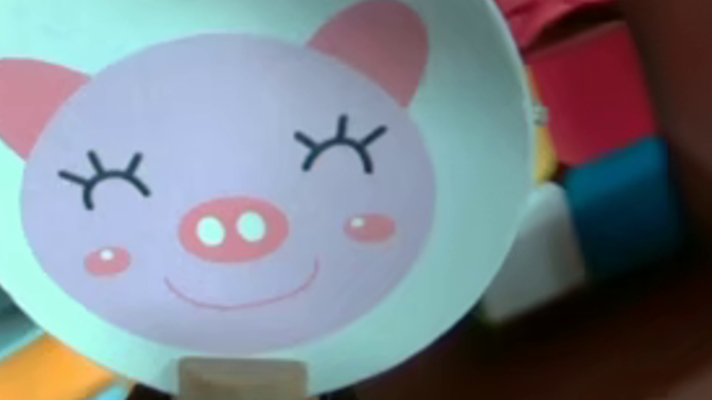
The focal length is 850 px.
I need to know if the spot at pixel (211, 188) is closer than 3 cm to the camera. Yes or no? No.
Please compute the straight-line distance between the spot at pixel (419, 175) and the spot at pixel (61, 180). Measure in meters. 0.031 m.
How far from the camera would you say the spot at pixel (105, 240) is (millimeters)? 75 mm.
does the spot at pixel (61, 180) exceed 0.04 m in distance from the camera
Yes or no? Yes.
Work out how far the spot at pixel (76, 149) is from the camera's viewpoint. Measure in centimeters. 7.0 cm.
